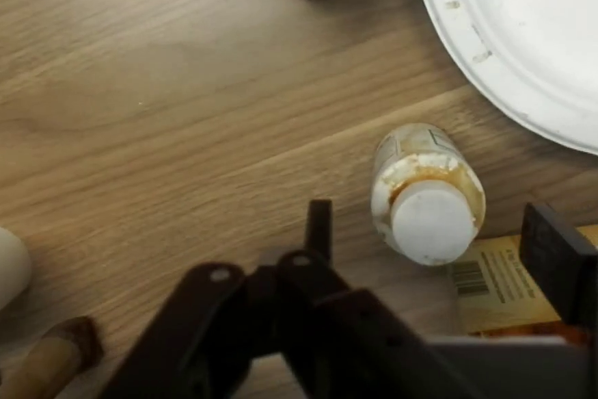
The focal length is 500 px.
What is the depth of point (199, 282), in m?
0.111
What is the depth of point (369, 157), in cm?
25.7
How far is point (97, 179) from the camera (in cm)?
27.6
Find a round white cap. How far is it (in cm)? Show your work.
Position in the image: (431, 212)
Edges: (422, 181), (441, 264)
Apparent span = √((441 − 422)² + (264 − 181)²) = 85 px
Real span ≈ 2.8 cm
Distance = focal length × real span ÷ apparent span = 500 × 2.8 ÷ 85 = 16.5 cm
